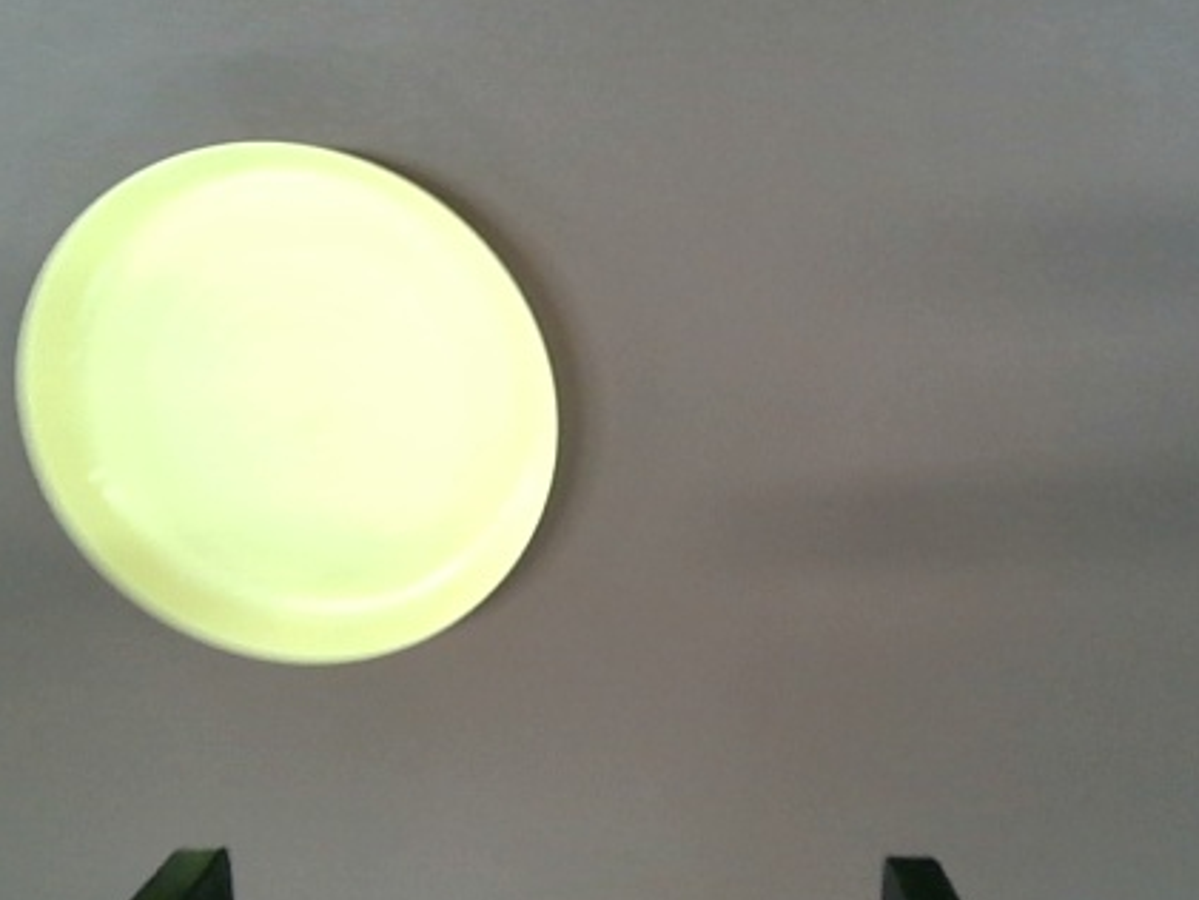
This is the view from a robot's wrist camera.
teleop here, will the yellow plate at (289, 414) fit between the pads at 42 centimeters open?
[A] No
[B] Yes
-> B
Depth estimate for the yellow plate at (289, 414), please.
[A] 168 centimeters
[B] 82 centimeters
[C] 40 centimeters
[D] 19 centimeters
-> C
